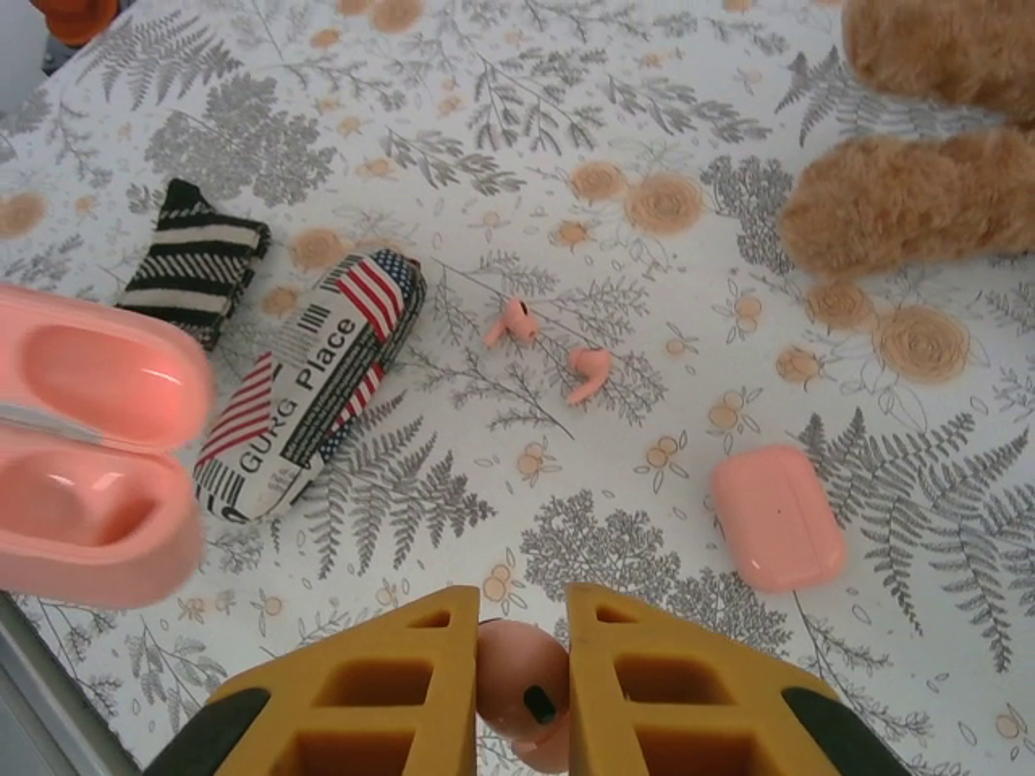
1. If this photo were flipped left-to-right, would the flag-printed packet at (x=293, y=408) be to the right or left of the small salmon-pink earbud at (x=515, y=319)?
Right
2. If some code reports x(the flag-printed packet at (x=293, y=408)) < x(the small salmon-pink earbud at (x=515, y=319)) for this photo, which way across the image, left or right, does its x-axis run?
Right
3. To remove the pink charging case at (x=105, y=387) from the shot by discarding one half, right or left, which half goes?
Left
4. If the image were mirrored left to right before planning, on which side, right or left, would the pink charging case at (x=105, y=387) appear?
Right
